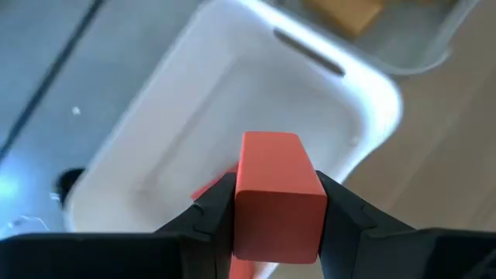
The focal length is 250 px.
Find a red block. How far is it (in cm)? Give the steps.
Pixel: (276, 193)
Edge pixels: (236, 195), (326, 200)
Apparent span = sqrt((326 - 236)^2 + (200 - 195)^2) = 90 px
Actual span ≈ 2.9 cm
Depth = focal length * actual span / apparent span = 250 * 2.9 / 90 = 8.1 cm
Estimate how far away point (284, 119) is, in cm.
22.0
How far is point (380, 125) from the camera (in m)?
0.147
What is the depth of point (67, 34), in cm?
29.7
